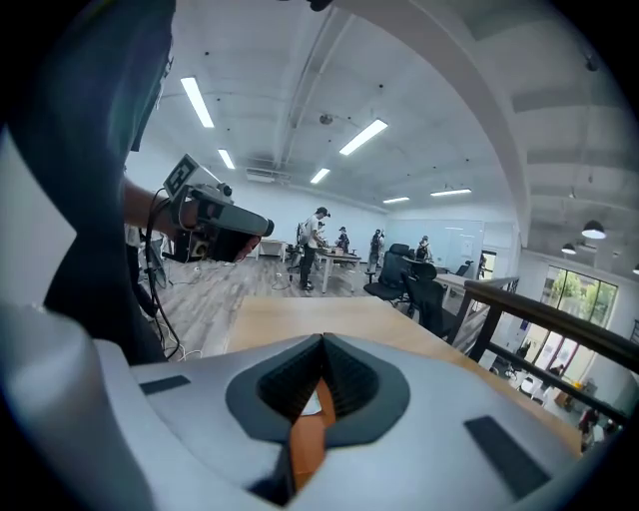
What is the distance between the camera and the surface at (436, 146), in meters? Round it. I'd say 2.63 m.
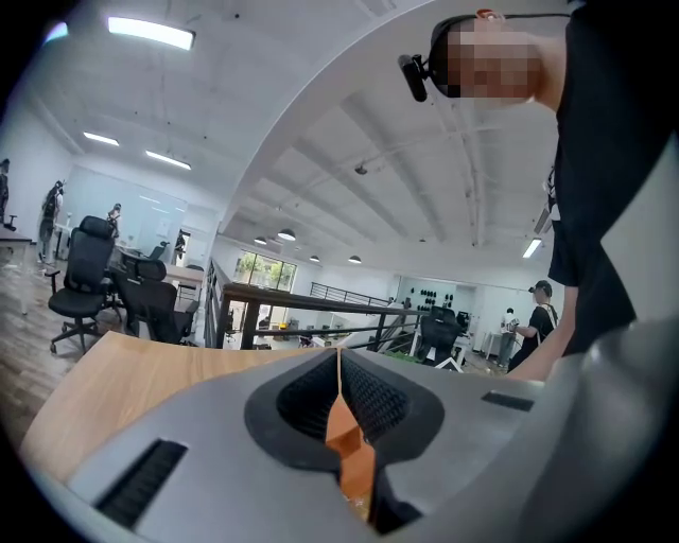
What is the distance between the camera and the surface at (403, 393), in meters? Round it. I'd say 0.06 m.
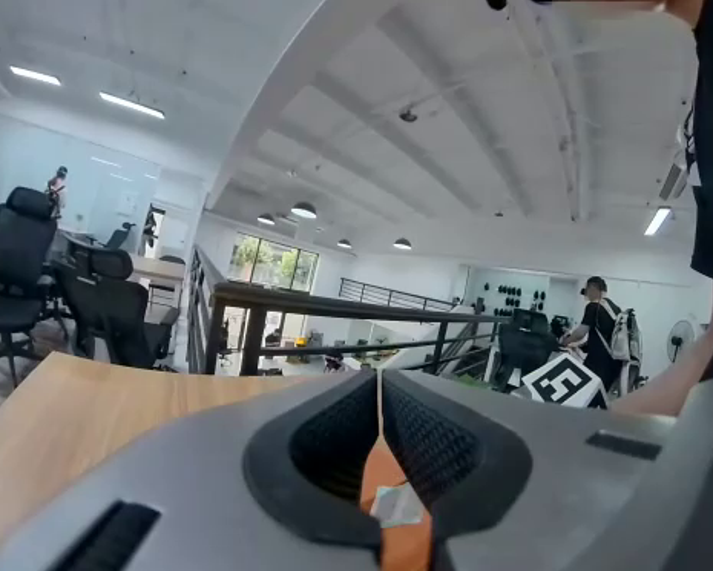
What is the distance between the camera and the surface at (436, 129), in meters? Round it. I'd say 3.21 m.
